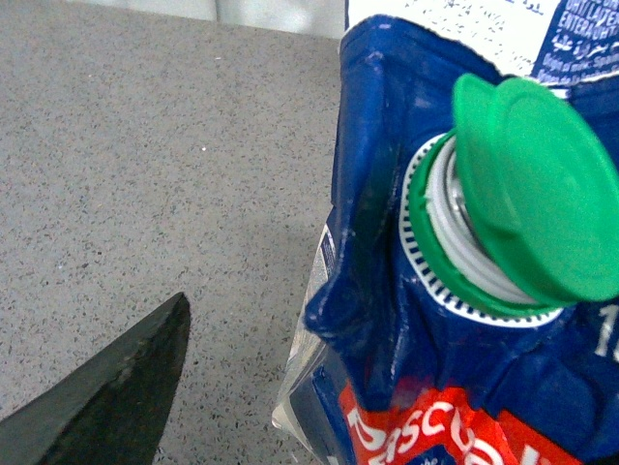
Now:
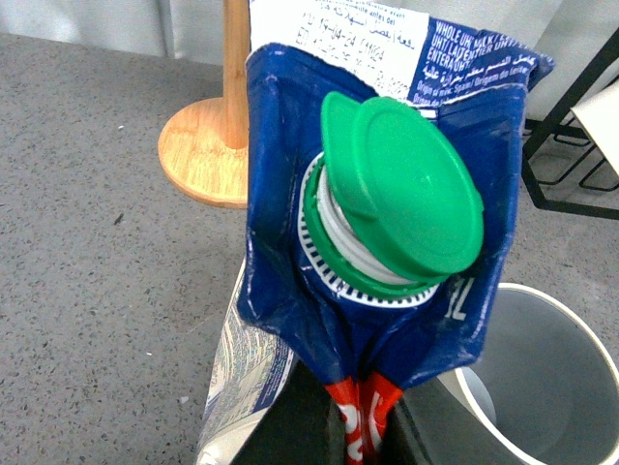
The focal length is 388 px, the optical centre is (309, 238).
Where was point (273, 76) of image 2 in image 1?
moved
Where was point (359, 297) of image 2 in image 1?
moved
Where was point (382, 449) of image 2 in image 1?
on the gripper
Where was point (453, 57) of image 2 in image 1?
moved
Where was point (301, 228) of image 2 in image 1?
moved
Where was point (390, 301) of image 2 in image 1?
moved
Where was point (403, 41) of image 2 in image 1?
moved
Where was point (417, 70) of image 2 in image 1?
moved
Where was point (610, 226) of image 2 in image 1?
out of view
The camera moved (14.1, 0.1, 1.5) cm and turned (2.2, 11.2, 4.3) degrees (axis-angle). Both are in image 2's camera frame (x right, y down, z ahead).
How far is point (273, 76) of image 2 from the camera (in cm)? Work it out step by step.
In image 1: it moved, so can't triangulate
Depth by eye ~ 6.8 cm
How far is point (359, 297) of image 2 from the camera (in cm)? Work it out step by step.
In image 1: it moved, so can't triangulate
Depth by eye ~ 6.5 cm
